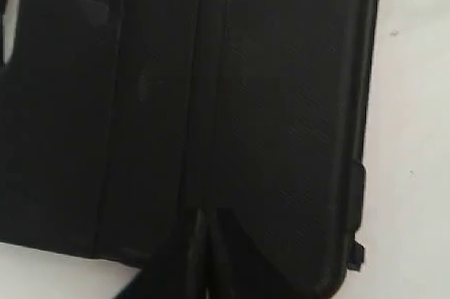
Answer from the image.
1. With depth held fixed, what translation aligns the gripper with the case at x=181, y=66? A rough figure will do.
Left: 0.01m, up: 0.02m.
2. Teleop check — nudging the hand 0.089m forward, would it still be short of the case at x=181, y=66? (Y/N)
Y.
